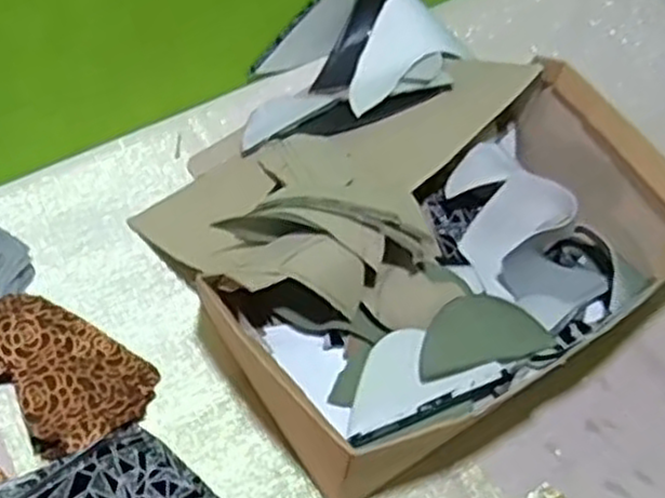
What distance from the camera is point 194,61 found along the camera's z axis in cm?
71.2

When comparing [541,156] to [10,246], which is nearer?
[10,246]

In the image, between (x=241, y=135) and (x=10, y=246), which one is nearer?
(x=10, y=246)

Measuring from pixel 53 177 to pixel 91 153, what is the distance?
0.042 metres

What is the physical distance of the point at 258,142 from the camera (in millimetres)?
696

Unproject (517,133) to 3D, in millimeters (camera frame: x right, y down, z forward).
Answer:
(160, -101, 712)

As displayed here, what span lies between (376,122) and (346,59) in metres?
0.115

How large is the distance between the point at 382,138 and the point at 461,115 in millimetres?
64

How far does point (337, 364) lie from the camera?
0.574m

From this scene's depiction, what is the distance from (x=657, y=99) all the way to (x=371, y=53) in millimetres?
297

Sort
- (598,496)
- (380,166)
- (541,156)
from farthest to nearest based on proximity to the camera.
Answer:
(541,156), (380,166), (598,496)

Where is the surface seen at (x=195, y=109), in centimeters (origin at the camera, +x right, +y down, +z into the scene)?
(-13.1, -13.3, 74.2)

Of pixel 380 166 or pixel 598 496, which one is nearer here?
pixel 598 496

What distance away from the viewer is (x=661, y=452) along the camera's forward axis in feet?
1.945

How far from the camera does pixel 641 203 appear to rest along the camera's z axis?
24.47 inches

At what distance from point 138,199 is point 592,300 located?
375 mm

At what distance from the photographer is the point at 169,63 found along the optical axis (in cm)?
69.9

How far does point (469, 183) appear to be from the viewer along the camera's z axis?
622mm

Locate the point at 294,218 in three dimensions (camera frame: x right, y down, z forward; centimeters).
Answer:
(-2.7, -2.2, 56.3)

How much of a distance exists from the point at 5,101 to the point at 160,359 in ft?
0.806

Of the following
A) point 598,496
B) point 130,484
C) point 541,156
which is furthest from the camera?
point 541,156

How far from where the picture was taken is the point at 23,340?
0.554 metres

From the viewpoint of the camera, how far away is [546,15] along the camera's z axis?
0.884 metres
